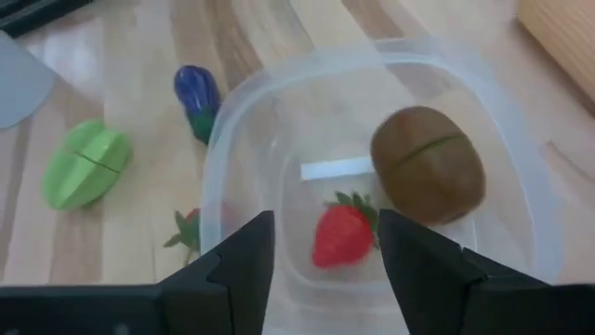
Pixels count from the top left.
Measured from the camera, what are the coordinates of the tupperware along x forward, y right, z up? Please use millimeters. (242, 3, 44)
